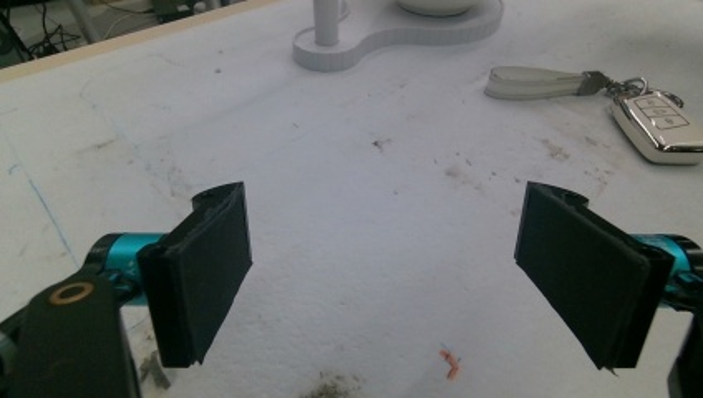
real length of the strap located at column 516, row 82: 75 millimeters
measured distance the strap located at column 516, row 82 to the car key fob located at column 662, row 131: 96 millimeters
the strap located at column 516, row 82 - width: 22 millimeters
